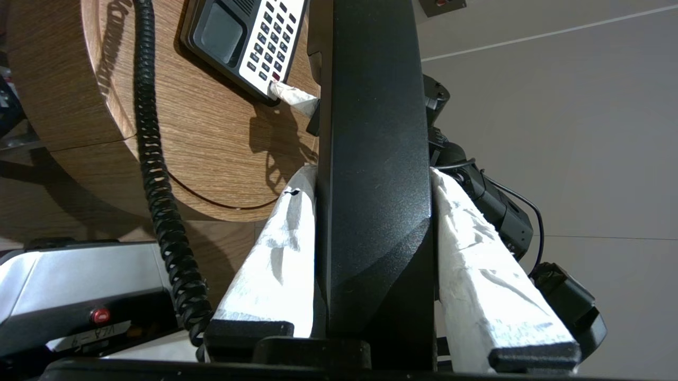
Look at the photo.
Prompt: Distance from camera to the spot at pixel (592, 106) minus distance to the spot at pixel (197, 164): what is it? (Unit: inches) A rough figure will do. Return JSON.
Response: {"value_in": 17}

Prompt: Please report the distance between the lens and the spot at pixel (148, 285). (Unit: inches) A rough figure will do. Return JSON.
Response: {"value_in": 27}

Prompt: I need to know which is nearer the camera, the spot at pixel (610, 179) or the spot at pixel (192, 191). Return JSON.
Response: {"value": "spot at pixel (192, 191)"}

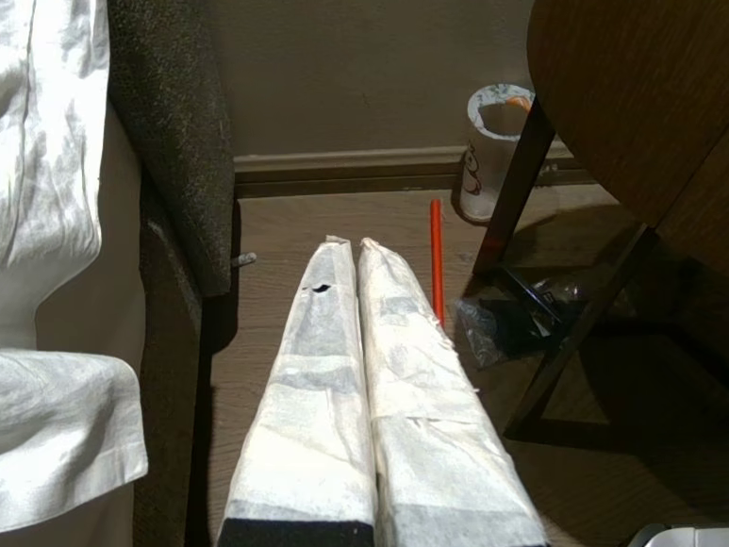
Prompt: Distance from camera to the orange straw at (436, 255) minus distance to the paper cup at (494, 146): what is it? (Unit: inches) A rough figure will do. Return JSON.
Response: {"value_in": 5}

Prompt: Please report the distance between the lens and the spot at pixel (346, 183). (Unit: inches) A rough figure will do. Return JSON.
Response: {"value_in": 39}

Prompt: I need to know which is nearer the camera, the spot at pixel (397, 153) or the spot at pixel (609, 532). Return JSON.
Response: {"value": "spot at pixel (609, 532)"}

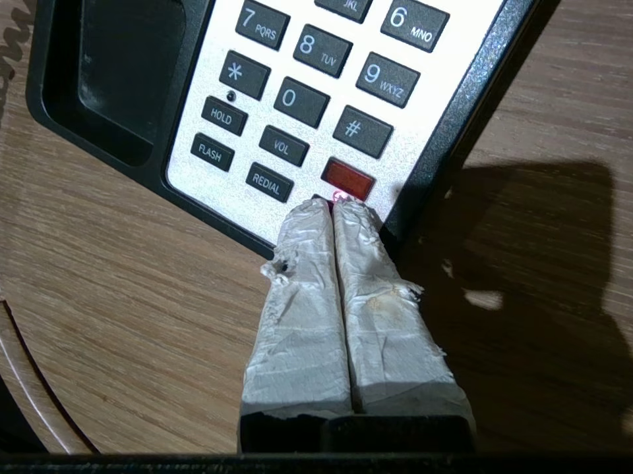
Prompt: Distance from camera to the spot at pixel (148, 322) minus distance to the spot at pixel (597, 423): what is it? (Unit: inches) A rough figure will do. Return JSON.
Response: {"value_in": 2}

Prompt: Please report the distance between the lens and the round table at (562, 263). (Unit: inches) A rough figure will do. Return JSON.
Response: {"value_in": 5}

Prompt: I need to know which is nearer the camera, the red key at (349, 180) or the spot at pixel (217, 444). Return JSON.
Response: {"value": "red key at (349, 180)"}

